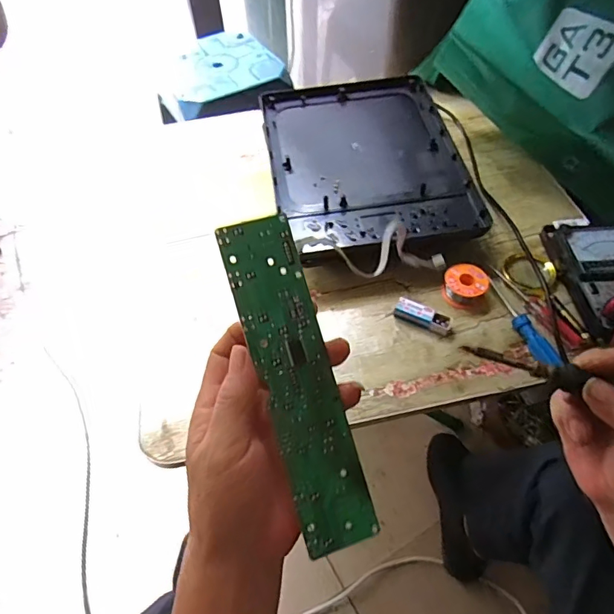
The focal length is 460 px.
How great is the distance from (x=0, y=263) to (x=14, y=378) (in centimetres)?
39.9

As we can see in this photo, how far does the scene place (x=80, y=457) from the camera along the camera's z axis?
98.3 centimetres

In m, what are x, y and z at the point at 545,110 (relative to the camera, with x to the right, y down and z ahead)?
(0.334, -0.276, 0.645)

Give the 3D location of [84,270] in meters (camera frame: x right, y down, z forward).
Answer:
(-0.632, -0.104, 1.306)

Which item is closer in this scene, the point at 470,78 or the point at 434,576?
the point at 470,78

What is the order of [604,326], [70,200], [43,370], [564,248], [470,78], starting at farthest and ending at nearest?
[70,200] → [43,370] → [470,78] → [564,248] → [604,326]

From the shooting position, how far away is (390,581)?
2.743ft

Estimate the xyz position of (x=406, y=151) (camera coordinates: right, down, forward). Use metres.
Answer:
(0.155, -0.241, 0.716)

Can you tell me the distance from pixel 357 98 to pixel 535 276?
0.426m

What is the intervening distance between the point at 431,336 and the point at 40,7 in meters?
2.333

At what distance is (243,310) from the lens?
0.280 m

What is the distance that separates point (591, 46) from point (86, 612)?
1286mm

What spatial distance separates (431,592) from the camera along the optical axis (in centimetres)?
82.4

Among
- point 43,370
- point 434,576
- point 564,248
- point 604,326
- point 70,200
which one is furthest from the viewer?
point 70,200

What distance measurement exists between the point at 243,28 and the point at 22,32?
4.103 feet

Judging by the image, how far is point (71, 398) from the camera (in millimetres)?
1058

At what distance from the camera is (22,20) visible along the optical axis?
6.566 ft

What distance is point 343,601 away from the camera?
0.823 m

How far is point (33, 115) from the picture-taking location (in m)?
1.845

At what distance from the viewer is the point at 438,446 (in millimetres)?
950

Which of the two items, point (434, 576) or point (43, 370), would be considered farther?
point (43, 370)

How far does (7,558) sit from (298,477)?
924 millimetres

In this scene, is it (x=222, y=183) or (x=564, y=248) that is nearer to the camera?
(x=564, y=248)
